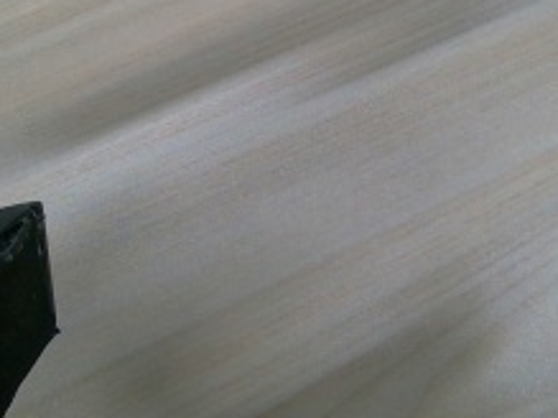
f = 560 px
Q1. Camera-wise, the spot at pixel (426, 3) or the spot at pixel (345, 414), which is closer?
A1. The spot at pixel (345, 414).

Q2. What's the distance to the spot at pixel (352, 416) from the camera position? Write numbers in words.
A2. Twelve centimetres.

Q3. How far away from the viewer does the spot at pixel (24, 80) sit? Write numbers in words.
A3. Thirteen centimetres.

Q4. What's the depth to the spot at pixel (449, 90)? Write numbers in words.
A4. Thirteen centimetres.

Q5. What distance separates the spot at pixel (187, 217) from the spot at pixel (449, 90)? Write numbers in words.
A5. Seven centimetres.

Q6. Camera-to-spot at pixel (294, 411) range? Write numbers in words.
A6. Twelve centimetres.

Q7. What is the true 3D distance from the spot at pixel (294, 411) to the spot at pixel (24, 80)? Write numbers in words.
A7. Ten centimetres.

